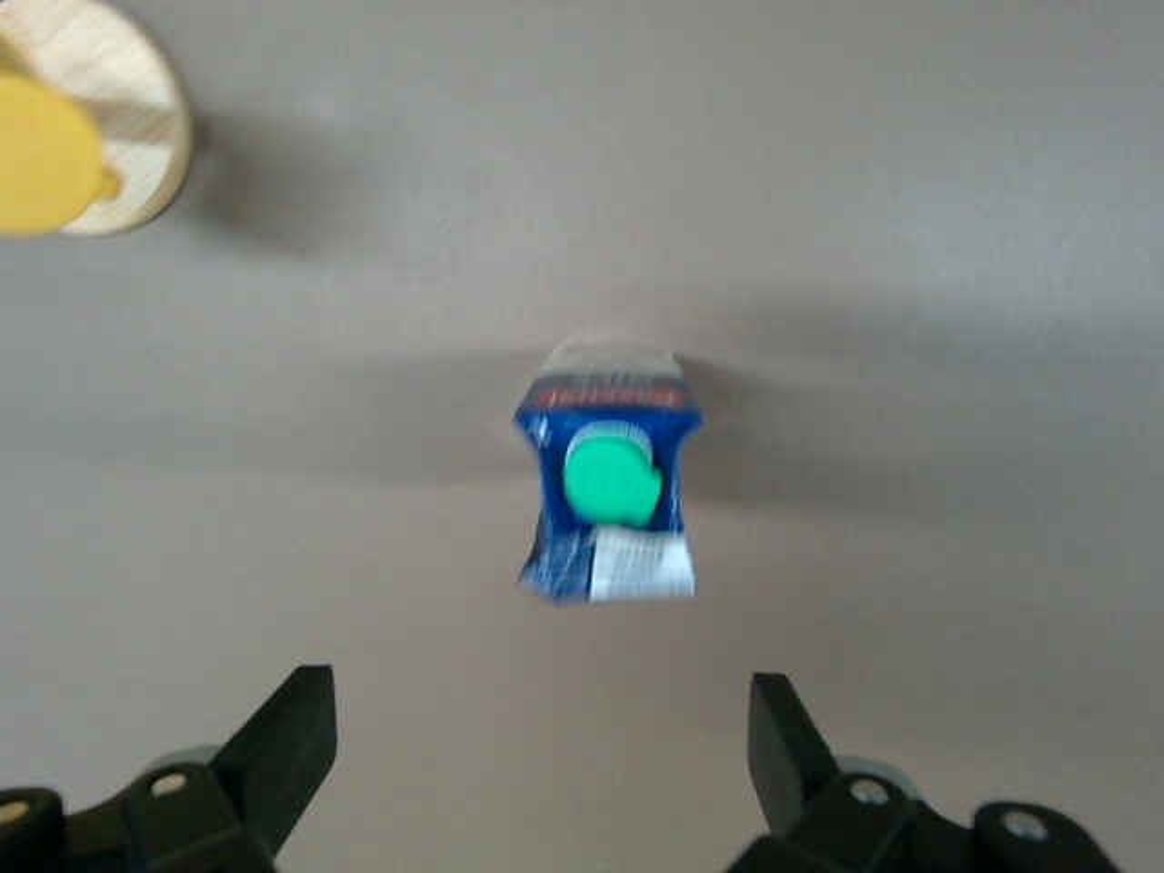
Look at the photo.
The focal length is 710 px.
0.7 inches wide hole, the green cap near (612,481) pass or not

no

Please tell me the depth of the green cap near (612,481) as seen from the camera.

About 0.254 metres.

